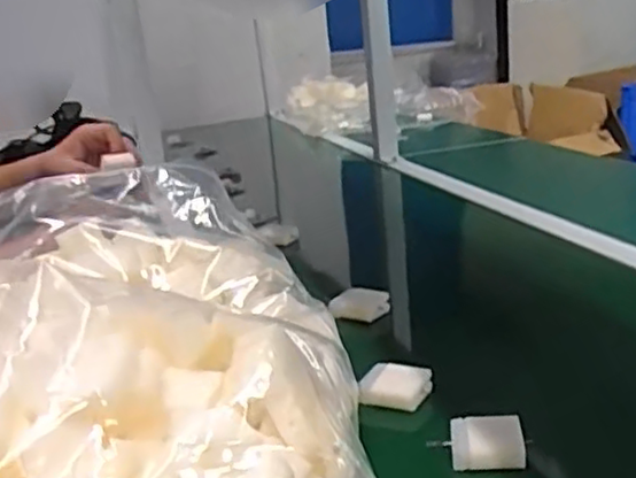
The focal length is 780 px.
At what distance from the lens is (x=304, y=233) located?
2.016 metres

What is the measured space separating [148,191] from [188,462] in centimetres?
46.0

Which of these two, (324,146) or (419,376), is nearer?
(419,376)

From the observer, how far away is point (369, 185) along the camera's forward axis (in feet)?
5.959

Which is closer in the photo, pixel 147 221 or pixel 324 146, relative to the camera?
pixel 147 221

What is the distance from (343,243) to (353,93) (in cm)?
38.5

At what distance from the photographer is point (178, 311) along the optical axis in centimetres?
49.9

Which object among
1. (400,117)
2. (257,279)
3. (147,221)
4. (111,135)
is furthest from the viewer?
(400,117)

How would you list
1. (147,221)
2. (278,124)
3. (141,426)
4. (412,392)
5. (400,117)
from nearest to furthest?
1. (141,426)
2. (412,392)
3. (147,221)
4. (400,117)
5. (278,124)

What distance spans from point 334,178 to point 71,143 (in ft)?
3.136

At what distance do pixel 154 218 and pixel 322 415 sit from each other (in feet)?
1.229

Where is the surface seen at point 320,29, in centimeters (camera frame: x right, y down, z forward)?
(0.9, -54.3, 208.4)

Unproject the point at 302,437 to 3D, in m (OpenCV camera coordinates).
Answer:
(-0.010, 0.121, 0.468)

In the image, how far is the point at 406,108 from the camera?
1.802 metres

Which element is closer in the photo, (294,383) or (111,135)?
(294,383)

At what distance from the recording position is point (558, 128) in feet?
6.589

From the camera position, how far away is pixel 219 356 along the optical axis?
1.602 ft

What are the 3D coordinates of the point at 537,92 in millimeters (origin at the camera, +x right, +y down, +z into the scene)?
(609, -404, 2166)

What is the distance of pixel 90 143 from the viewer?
3.114ft

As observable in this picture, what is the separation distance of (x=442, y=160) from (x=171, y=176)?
88.5cm

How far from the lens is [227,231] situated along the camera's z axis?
791 millimetres

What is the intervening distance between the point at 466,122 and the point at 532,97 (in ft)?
1.603

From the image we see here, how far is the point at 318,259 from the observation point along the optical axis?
6.757ft
